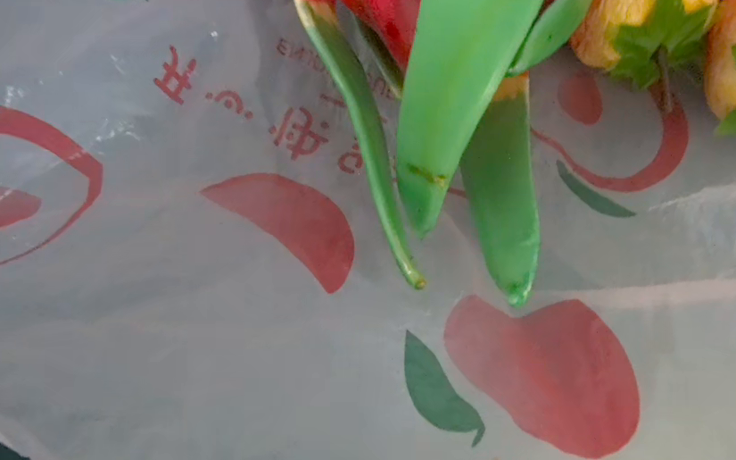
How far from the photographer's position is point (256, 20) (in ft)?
0.77

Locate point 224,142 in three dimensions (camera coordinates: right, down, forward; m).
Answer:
(-0.049, -0.027, 0.228)

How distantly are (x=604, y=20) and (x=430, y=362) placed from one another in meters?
0.12

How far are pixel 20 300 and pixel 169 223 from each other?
0.183 ft

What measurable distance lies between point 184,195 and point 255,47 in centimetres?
5.6

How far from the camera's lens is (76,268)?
0.22 meters

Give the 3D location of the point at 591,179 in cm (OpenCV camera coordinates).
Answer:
(8.1, -1.6, 21.2)

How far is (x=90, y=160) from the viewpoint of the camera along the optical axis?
230mm

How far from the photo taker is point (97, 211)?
227 millimetres

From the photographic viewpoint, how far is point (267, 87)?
0.756ft

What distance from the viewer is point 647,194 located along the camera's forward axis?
0.21 m

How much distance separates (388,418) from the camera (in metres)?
0.21

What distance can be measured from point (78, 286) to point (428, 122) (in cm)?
14.0

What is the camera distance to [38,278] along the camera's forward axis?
0.733 ft

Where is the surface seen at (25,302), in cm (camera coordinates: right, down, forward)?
(-11.7, 2.6, 22.2)

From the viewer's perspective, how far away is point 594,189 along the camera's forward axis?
0.692 ft
